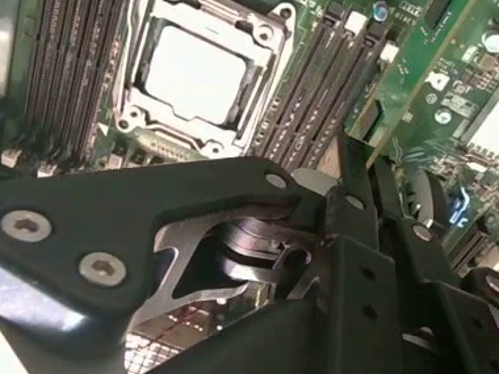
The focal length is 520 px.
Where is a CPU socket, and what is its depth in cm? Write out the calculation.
Position in the image: (204, 61)
Edges: (126, 29), (272, 92)
Span in the image = sqrt((272 - 126)^2 + (92 - 29)^2) = 159 px
Actual span ≈ 7.6 cm
Depth = focal length * actual span / span in the image = 520 * 7.6 / 159 = 24.9 cm
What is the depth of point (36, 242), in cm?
7.2
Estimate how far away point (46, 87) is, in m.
0.27
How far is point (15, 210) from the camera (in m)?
0.07
